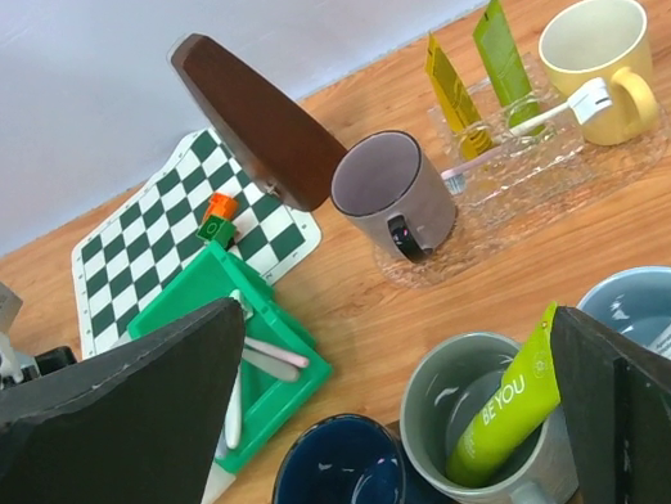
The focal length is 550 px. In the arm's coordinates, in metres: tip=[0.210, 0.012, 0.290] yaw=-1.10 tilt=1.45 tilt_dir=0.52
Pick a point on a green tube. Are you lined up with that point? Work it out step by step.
Green tube: pixel (513, 397)
Where the gripper would land, going straight down: (546, 444)
Error right in the image: about -0.012 m
Error up in the image: about 0.023 m
Image right, in the arm's axes = (cos(yaw), sin(yaw)) = (cos(-1.10), sin(-1.10)) = (0.454, -0.891)
Image up, in the arm's axes = (-sin(yaw), cos(yaw)) = (0.891, 0.454)
Move = error right * image right + error up * image up = -0.012 * (0.454, -0.891) + 0.023 * (0.891, 0.454) = (0.015, 0.021) m
Target = tip + move = (0.210, 0.012) + (0.015, 0.021) = (0.225, 0.033) m
Length of the move = sqrt(0.015^2 + 0.021^2) = 0.026 m
Lined up (within 0.02 m)? 0.026 >= 0.02, so no
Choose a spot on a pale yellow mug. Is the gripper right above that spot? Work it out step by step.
Pale yellow mug: pixel (590, 50)
Where the gripper would land, going straight down: (546, 444)
Error right in the image: about 0.067 m
Error up in the image: about 0.322 m
Image right, in the arm's axes = (cos(yaw), sin(yaw)) = (cos(-1.10), sin(-1.10)) = (0.454, -0.891)
Image up, in the arm's axes = (-sin(yaw), cos(yaw)) = (0.891, 0.454)
Move = error right * image right + error up * image up = 0.067 * (0.454, -0.891) + 0.322 * (0.891, 0.454) = (0.317, 0.086) m
Target = tip + move = (0.210, 0.012) + (0.317, 0.086) = (0.527, 0.098) m
Length of the move = sqrt(0.317^2 + 0.086^2) = 0.328 m
Lined up (within 0.02 m)? 0.328 >= 0.02, so no
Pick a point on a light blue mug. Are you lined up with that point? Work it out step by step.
Light blue mug: pixel (635, 307)
Where the gripper would land, going straight down: (546, 444)
Error right in the image: about 0.055 m
Error up in the image: about 0.075 m
Image right, in the arm's axes = (cos(yaw), sin(yaw)) = (cos(-1.10), sin(-1.10)) = (0.454, -0.891)
Image up, in the arm's axes = (-sin(yaw), cos(yaw)) = (0.891, 0.454)
Move = error right * image right + error up * image up = 0.055 * (0.454, -0.891) + 0.075 * (0.891, 0.454) = (0.092, -0.015) m
Target = tip + move = (0.210, 0.012) + (0.092, -0.015) = (0.302, -0.003) m
Length of the move = sqrt(0.092^2 + (-0.015)^2) = 0.093 m
Lined up (within 0.02 m)? 0.093 >= 0.02, so no
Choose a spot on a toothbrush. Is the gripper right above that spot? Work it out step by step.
Toothbrush: pixel (532, 121)
Where the gripper would land, going straight down: (546, 444)
Error right in the image: about 0.014 m, after correcting for the viewing angle (in raw pixels, the point is left of the landing spot)
Error up in the image: about 0.245 m
Image right, in the arm's axes = (cos(yaw), sin(yaw)) = (cos(-1.10), sin(-1.10)) = (0.454, -0.891)
Image up, in the arm's axes = (-sin(yaw), cos(yaw)) = (0.891, 0.454)
Move = error right * image right + error up * image up = 0.014 * (0.454, -0.891) + 0.245 * (0.891, 0.454) = (0.225, 0.099) m
Target = tip + move = (0.210, 0.012) + (0.225, 0.099) = (0.435, 0.111) m
Length of the move = sqrt(0.225^2 + 0.099^2) = 0.246 m
Lined up (within 0.02 m)? 0.246 >= 0.02, so no
